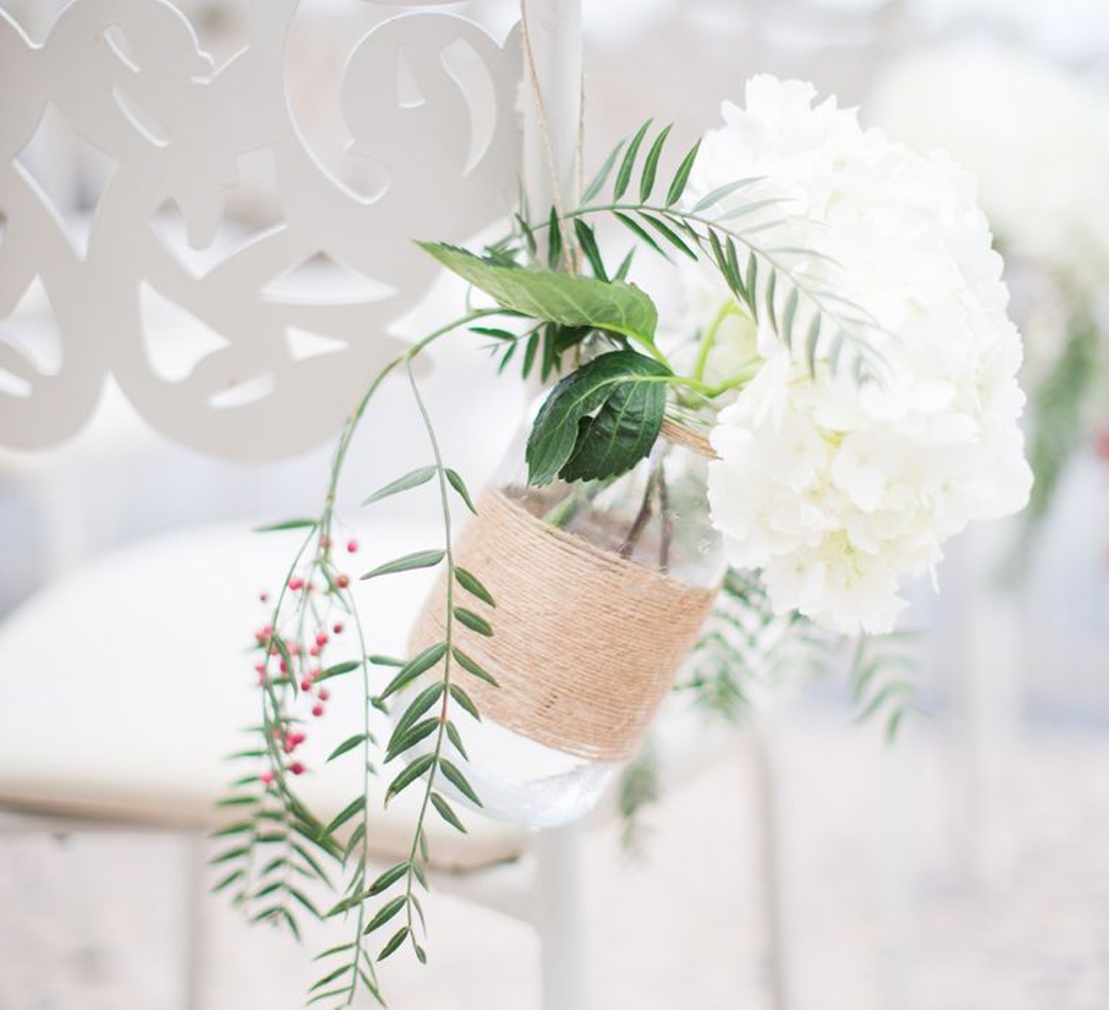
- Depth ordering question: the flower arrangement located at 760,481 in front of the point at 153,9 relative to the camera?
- yes
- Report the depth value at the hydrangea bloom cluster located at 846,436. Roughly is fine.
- I'd estimate 63 cm.
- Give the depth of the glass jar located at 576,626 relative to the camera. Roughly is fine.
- Close to 69 cm.
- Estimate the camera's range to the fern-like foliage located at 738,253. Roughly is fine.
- 68 cm, roughly.
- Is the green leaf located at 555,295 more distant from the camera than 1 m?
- no
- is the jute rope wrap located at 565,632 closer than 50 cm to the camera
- no
